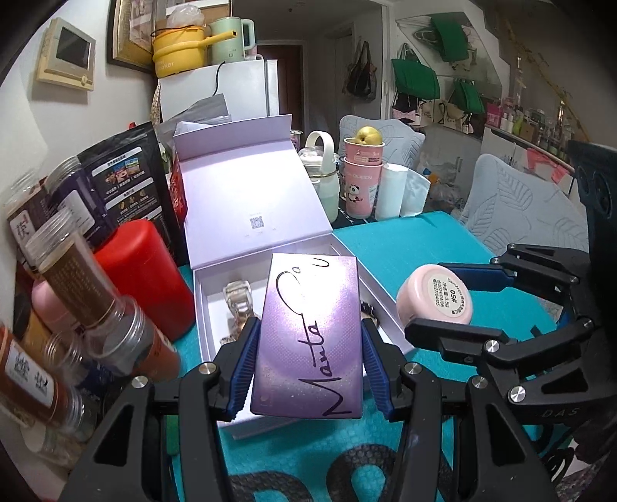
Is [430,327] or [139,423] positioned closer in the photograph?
[139,423]

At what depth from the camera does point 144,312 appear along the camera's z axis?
0.744 feet

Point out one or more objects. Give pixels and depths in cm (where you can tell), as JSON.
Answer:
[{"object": "black printed pouch", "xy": [127, 176], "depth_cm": 25.4}, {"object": "teal mat", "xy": [417, 246], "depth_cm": 43.0}, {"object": "clear faceted bottle", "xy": [238, 306]}, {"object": "white handle", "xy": [327, 149], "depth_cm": 38.8}, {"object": "red canister", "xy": [143, 274], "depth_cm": 21.7}]

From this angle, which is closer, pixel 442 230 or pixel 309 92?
pixel 442 230

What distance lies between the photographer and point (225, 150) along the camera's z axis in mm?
394

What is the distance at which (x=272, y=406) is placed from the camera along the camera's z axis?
3.48 inches

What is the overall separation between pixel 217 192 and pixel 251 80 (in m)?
0.751

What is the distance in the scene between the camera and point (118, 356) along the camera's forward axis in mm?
158

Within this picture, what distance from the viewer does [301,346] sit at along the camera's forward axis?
0.105 m

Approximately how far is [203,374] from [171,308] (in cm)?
23.3

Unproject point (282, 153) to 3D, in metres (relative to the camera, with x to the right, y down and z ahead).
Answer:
(-0.047, -0.202, 0.411)

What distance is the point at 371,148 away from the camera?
0.415m

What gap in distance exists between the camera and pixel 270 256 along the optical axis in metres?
0.350

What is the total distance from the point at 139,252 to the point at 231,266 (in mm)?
143

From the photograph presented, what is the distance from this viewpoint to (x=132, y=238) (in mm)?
213

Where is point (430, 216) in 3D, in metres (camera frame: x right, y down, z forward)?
(0.297, -0.109, 0.511)

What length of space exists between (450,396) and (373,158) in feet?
1.494

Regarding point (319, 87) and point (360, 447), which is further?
point (319, 87)
